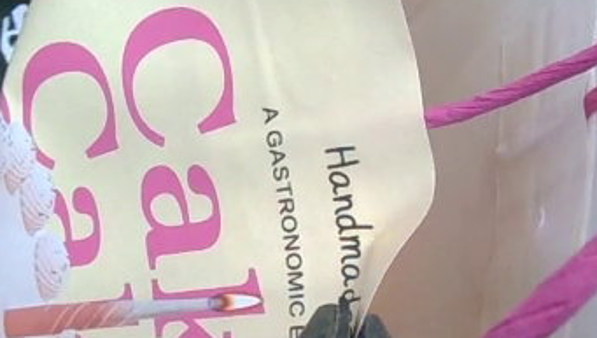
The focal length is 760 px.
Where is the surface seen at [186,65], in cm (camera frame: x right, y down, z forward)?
(-2.3, -2.1, 16.2)

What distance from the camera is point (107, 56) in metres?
0.165

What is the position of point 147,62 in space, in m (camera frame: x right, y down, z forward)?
(-0.031, -0.022, 0.164)

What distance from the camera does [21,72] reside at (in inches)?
6.49

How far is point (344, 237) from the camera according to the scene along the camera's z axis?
14.8 centimetres

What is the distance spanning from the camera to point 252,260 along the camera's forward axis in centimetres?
15.6

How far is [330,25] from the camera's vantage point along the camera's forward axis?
0.152 m

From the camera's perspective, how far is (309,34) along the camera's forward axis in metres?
0.154

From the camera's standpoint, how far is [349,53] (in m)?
0.151

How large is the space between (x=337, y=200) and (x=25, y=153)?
0.220ft

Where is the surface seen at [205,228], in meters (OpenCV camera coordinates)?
(-0.019, 0.013, 0.160)

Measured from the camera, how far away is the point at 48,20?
16.4 centimetres

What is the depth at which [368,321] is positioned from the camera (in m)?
0.134
